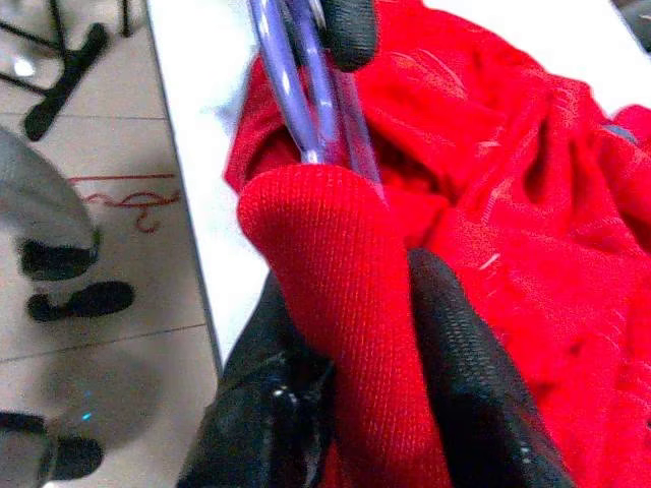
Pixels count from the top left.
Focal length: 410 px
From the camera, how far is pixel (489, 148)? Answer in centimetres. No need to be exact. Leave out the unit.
20
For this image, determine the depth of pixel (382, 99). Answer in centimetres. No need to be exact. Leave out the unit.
22
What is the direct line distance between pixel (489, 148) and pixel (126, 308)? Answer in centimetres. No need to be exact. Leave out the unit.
84
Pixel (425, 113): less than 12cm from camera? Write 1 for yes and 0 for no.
0
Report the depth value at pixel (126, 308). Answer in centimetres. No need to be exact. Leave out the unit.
85
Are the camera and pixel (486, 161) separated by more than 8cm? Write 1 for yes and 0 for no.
1
